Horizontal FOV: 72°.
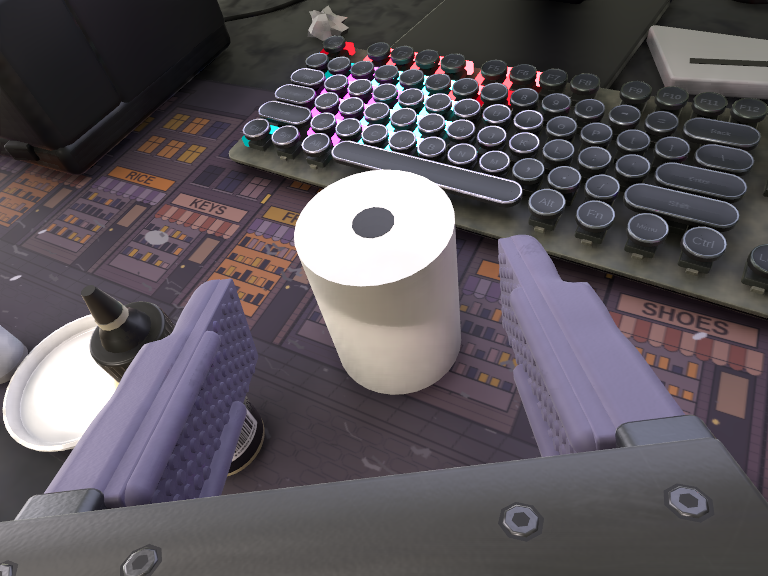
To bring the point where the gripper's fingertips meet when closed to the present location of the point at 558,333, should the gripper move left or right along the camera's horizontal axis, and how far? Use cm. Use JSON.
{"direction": "right", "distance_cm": 3.8}

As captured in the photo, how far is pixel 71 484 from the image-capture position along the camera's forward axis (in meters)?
0.087

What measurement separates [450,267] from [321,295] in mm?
49

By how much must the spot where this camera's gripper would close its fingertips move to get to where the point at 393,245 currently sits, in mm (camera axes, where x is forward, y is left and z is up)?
(34, -7, 19)

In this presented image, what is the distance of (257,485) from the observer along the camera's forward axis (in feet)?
0.728

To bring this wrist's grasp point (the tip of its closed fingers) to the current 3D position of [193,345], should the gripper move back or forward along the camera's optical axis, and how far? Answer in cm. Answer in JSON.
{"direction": "back", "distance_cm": 3.3}

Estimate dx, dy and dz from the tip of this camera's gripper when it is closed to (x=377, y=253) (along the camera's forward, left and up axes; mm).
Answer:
(33, -1, 16)

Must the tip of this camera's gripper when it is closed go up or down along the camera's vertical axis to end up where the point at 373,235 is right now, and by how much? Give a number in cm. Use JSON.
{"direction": "up", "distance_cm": 2.3}

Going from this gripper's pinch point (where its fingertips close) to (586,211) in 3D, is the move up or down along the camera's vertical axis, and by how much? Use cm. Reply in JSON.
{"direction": "up", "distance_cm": 4.1}

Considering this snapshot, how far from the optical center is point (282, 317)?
0.904ft

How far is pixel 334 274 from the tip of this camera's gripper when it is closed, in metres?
0.033

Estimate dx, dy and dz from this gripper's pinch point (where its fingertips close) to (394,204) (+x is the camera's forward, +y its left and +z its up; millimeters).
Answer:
(47, -8, 35)

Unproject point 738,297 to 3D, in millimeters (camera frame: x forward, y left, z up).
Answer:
(232, -155, -4)

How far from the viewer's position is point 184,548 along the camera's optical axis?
0.202 ft

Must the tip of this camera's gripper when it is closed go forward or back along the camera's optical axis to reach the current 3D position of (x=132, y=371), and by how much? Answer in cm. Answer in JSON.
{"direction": "back", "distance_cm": 4.0}

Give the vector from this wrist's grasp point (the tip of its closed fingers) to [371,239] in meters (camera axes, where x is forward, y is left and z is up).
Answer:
(0.037, 0.001, 0.021)

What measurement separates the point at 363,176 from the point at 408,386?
0.304ft

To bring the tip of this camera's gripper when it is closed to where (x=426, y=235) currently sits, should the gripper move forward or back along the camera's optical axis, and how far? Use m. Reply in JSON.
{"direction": "forward", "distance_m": 0.035}

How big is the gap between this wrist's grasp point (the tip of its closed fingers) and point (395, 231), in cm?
4.6
